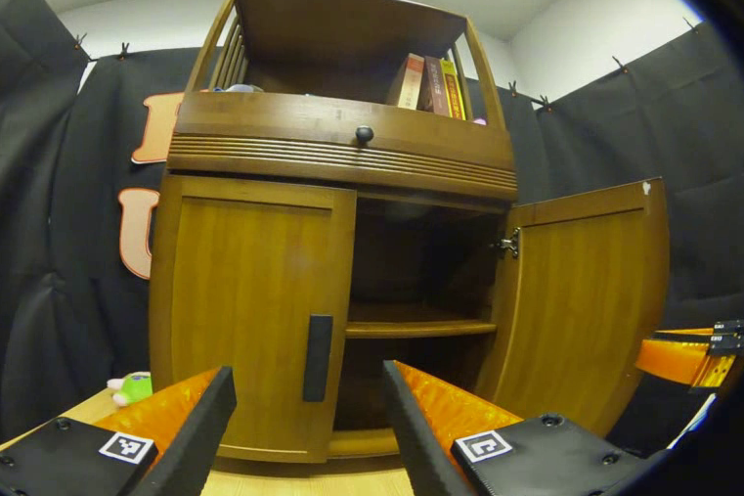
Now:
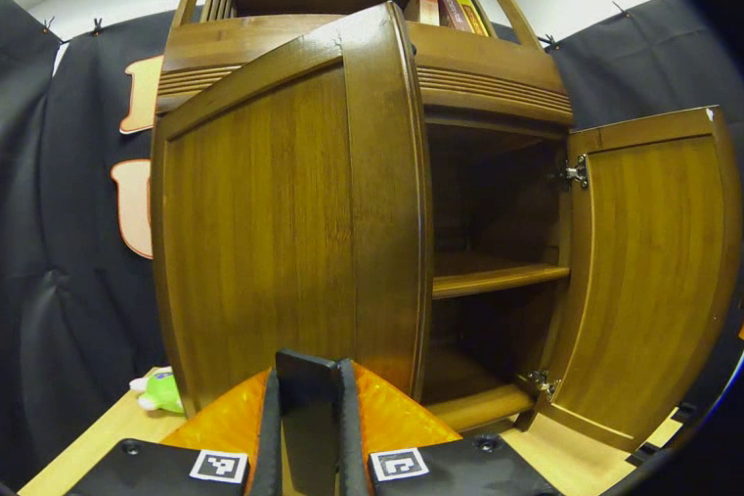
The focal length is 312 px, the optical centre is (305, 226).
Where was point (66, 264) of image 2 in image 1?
[65, 270]
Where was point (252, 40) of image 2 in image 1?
[247, 117]
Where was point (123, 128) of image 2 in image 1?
[135, 158]
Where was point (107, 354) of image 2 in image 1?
[88, 354]
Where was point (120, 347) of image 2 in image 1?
[101, 351]
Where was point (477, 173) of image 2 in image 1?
[439, 234]
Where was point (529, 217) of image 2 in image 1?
[472, 277]
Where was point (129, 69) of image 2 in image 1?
[147, 102]
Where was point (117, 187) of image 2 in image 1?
[122, 210]
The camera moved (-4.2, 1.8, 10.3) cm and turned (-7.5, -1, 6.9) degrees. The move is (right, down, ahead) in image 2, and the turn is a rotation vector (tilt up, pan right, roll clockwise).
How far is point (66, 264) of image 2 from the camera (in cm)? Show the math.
In image 1: (65, 270)
Lens distortion: too large to triangulate
Depth ≈ 72.1 cm
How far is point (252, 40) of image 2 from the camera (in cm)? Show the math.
In image 1: (247, 117)
Lens distortion: too large to triangulate
Depth ≈ 29.5 cm
